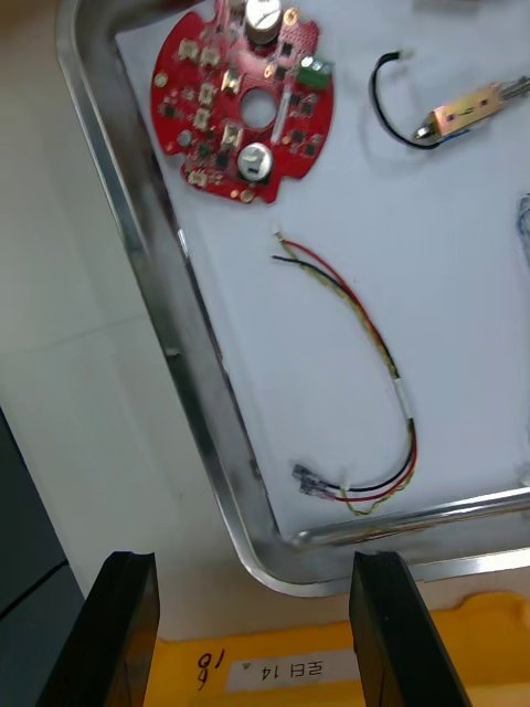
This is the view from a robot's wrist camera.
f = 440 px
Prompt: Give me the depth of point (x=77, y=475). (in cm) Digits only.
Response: 29.9

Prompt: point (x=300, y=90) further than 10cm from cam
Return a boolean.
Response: True

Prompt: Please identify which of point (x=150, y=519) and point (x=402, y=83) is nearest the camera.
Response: point (x=402, y=83)

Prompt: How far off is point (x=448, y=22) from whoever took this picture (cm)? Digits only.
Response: 20.1

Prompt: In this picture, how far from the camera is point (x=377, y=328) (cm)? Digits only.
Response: 23.9

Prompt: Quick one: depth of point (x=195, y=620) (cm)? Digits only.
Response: 31.2

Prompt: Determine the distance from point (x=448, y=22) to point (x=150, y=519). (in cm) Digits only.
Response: 32.8

